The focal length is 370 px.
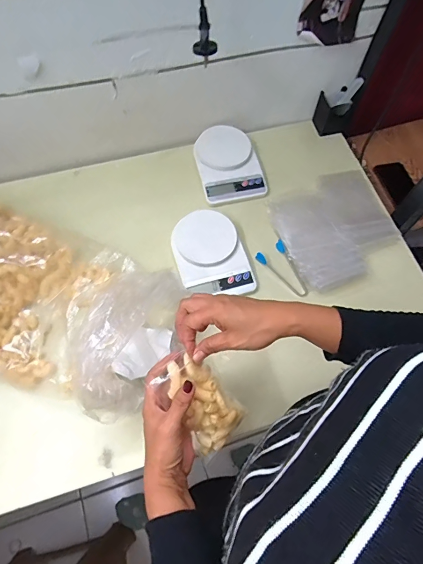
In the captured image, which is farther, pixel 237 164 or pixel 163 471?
pixel 237 164

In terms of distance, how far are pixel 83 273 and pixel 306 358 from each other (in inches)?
16.49

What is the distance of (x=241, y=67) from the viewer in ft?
2.334

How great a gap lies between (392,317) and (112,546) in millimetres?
1143

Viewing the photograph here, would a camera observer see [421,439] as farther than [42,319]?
No

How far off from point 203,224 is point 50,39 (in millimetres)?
373

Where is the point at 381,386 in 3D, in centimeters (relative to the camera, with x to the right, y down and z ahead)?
(11.6, 7.1, 25.4)

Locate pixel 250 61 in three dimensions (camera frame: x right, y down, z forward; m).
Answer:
(0.072, -0.414, 0.700)

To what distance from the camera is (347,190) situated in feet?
2.507

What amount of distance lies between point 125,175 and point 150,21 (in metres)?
0.300

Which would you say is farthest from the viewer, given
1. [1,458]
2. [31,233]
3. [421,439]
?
[31,233]

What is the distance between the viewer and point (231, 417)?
46.7 cm

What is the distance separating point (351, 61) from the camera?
0.720m

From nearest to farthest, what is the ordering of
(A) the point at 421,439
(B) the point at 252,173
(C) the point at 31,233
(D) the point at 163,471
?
(A) the point at 421,439 → (D) the point at 163,471 → (C) the point at 31,233 → (B) the point at 252,173

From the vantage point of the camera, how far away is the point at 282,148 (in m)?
0.821

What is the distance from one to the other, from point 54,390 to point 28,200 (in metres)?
0.398

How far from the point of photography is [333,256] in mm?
668

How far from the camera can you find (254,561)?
0.693ft

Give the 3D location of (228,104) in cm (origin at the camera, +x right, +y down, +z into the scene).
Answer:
(3.5, -37.7, 79.1)

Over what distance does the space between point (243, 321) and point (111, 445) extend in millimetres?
329

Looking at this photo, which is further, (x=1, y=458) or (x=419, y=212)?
(x=419, y=212)

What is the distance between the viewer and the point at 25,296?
0.646m

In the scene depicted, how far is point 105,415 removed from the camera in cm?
50.5
